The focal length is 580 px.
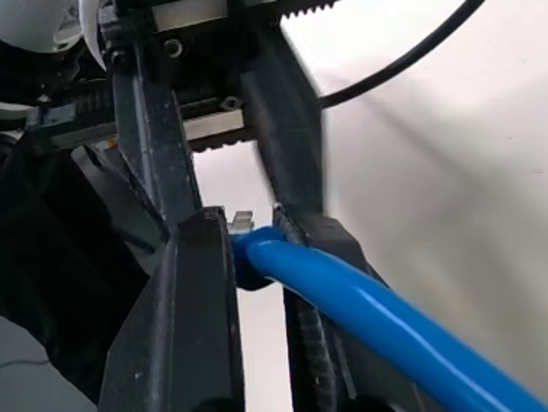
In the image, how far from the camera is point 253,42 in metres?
0.148

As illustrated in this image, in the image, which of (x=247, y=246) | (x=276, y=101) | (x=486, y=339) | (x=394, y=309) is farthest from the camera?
(x=486, y=339)

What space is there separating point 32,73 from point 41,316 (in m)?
0.695

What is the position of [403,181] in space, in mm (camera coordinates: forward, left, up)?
(282, -60, 12)

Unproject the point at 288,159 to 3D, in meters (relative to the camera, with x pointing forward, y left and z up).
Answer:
(0.122, -0.003, 0.010)

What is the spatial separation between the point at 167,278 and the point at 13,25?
204mm

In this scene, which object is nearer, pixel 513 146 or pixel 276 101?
pixel 276 101

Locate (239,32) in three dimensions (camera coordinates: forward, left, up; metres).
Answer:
(0.146, 0.009, 0.044)

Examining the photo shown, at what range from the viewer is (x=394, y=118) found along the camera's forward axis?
0.309 metres

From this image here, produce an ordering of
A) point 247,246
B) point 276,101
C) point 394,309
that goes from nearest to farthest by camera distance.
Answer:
1. point 394,309
2. point 247,246
3. point 276,101

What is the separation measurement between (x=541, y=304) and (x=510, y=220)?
0.038 metres

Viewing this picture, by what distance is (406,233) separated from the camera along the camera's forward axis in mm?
262

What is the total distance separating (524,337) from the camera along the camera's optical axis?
0.704 ft

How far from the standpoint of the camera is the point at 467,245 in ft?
0.808

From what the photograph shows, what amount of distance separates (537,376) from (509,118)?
0.120 m

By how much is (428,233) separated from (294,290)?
0.193m

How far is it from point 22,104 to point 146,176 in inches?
7.78

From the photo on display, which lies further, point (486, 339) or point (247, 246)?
point (486, 339)

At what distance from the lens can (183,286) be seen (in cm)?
7.0

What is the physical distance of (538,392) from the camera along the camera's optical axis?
202 mm

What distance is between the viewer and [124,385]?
0.062 meters

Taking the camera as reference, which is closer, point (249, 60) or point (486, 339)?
point (249, 60)

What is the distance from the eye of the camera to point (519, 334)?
0.216 meters
